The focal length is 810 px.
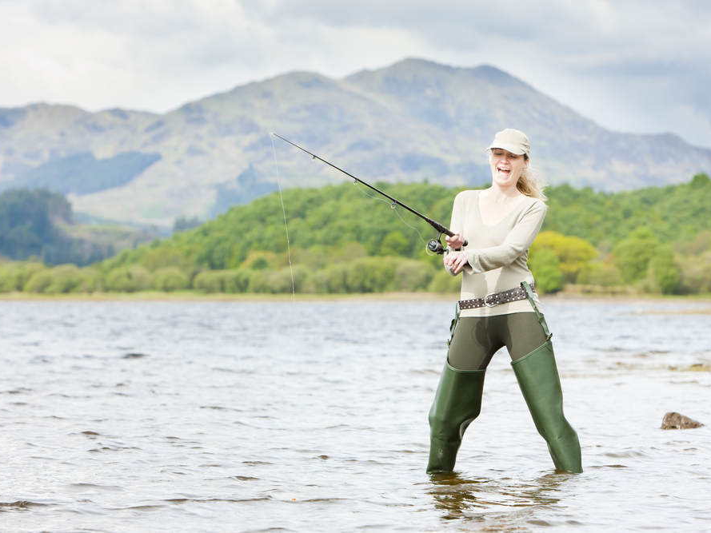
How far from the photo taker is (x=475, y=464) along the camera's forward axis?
357 inches

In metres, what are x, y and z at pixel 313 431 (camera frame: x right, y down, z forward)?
(-0.60, 2.38, 11.66)

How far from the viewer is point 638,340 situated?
39589mm

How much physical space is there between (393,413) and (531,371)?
22.1 ft

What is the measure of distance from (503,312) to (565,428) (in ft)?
4.13

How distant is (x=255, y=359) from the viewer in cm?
2649

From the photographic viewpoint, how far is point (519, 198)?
285 inches

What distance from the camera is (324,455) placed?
382 inches

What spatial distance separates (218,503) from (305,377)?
13175mm

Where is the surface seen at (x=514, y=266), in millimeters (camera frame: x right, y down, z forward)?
(1410, 0, 7155)

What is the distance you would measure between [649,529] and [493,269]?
7.84 feet

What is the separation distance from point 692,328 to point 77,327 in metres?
41.8

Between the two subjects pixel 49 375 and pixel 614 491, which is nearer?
pixel 614 491

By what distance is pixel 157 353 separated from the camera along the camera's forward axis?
29241mm

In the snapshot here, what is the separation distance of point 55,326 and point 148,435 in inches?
1996

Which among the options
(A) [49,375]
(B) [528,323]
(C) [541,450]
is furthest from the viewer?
(A) [49,375]

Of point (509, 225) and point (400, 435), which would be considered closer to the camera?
point (509, 225)

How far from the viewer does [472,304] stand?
7.18 m

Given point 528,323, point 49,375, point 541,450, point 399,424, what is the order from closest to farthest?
point 528,323, point 541,450, point 399,424, point 49,375

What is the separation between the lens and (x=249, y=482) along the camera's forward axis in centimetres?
817

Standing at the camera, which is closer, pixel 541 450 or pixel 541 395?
pixel 541 395

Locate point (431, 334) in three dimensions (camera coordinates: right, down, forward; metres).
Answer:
(4.42, 3.95, 46.99)

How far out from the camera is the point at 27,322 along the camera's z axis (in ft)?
219
